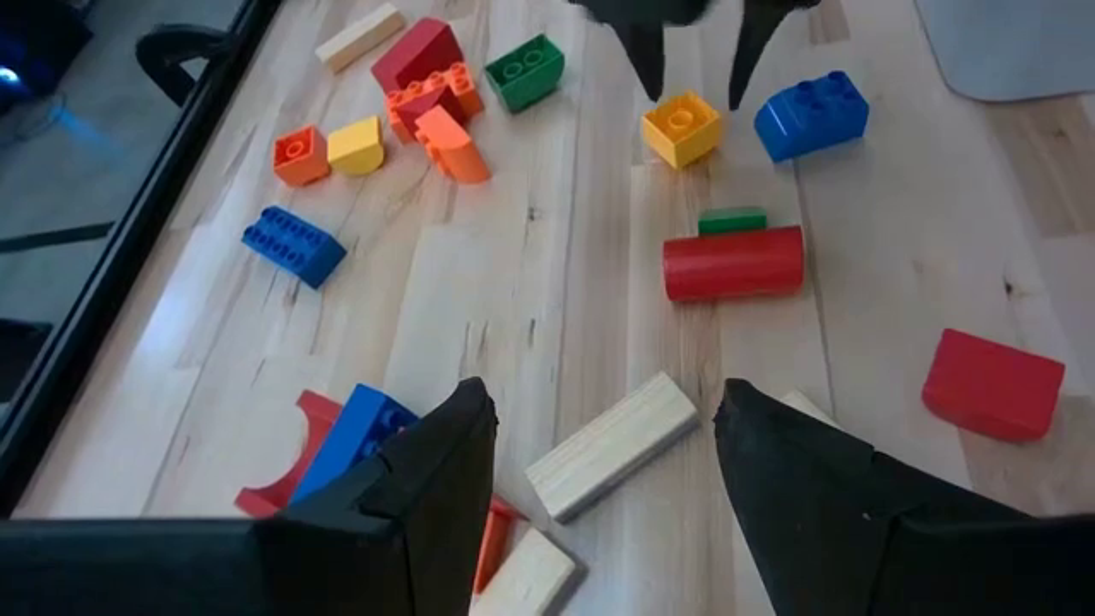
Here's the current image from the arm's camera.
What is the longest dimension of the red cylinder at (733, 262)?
around 62 mm
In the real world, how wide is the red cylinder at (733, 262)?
around 30 mm
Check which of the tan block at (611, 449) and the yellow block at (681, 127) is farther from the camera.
the yellow block
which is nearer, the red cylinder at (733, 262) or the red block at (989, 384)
the red block
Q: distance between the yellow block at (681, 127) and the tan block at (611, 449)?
around 180 mm
